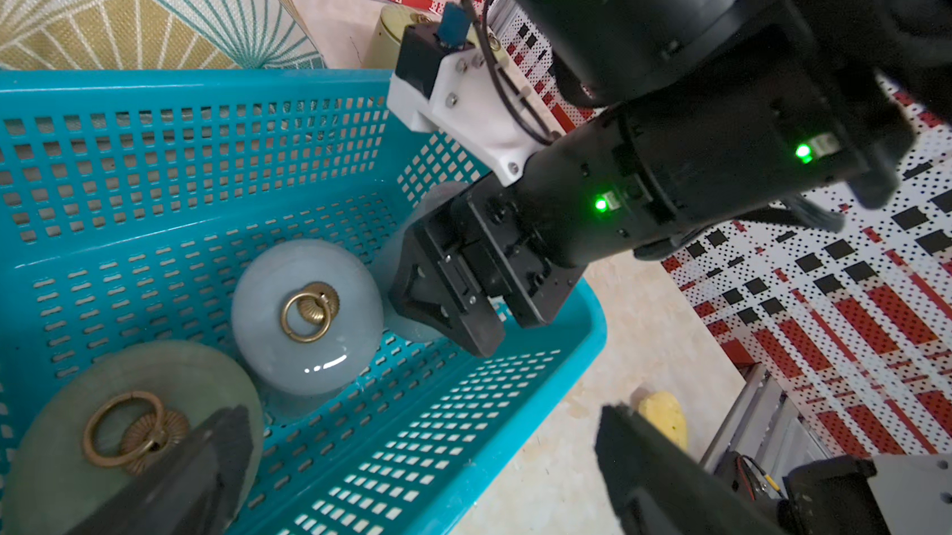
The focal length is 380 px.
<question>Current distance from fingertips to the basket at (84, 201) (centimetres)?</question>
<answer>24.5 cm</answer>
